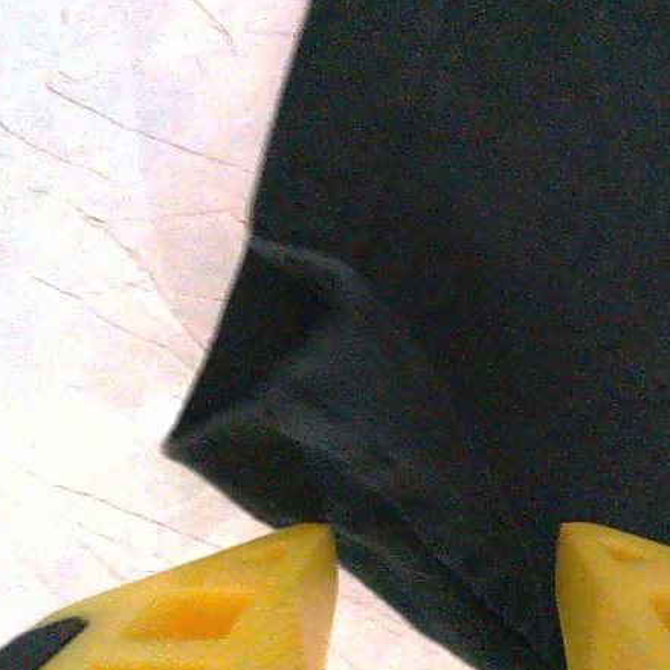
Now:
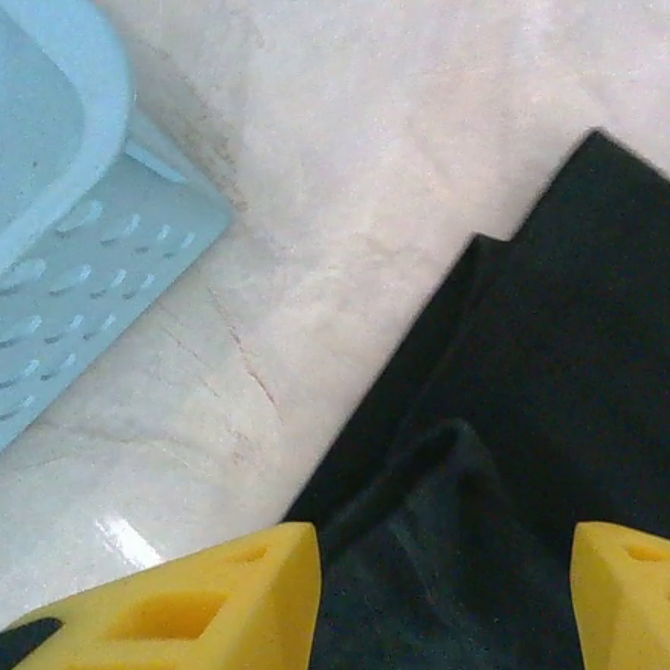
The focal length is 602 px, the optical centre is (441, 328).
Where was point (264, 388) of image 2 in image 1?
out of view
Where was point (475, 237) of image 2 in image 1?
out of view
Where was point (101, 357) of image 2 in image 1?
out of view
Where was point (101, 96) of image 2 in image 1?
out of view
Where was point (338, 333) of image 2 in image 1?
out of view
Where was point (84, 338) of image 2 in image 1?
out of view
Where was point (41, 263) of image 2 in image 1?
out of view
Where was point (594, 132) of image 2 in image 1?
out of view
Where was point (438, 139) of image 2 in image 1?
out of view
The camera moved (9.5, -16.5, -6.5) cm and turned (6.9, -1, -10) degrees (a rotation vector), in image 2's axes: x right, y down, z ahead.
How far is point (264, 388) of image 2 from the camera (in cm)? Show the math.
In image 1: out of view, so can't triangulate
Depth by eye ~ 18.0 cm
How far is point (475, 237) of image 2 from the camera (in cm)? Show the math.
In image 1: out of view, so can't triangulate
Depth by eye ~ 18.1 cm
